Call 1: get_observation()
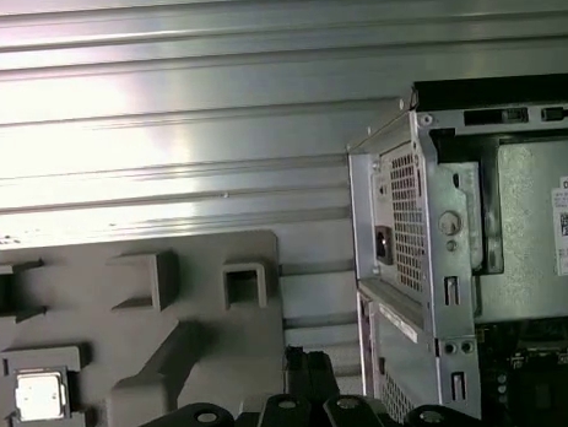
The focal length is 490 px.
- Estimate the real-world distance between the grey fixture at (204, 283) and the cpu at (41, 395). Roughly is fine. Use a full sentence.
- From the grey fixture at (204, 283) to the cpu at (41, 395) it is 14 centimeters.
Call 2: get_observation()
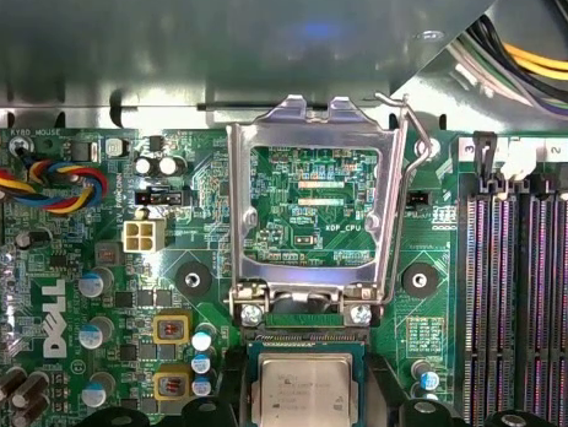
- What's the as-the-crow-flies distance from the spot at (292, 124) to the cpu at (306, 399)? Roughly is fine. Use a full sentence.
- The spot at (292, 124) and the cpu at (306, 399) are 9 centimeters apart.
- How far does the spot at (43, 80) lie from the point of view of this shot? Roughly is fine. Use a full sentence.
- The spot at (43, 80) has a depth from the camera of 13 centimeters.
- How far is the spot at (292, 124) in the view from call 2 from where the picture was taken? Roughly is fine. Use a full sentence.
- Measured from the camera, the spot at (292, 124) in the view from call 2 is 13 centimeters away.
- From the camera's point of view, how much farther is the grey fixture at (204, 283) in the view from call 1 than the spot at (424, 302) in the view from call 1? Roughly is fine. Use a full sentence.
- The grey fixture at (204, 283) in the view from call 1 is farther from the camera than the spot at (424, 302) in the view from call 1 by 16 centimeters.
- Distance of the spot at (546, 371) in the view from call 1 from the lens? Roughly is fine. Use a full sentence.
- Judging by eye, the spot at (546, 371) in the view from call 1 is 35 centimeters from the camera.
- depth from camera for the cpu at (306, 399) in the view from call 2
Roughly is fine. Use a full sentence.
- The image puts the cpu at (306, 399) in the view from call 2 at a depth of 15 centimeters.
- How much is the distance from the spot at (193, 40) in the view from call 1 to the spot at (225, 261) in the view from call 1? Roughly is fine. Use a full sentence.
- The 3D distance between the spot at (193, 40) in the view from call 1 and the spot at (225, 261) in the view from call 1 comes to 17 centimeters.
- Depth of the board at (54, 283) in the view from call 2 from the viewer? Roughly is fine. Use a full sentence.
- The depth of the board at (54, 283) in the view from call 2 is 16 centimeters.
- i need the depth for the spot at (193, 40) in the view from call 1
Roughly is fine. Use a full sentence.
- Seen from the camera, the spot at (193, 40) in the view from call 1 lies at a depth of 36 centimeters.
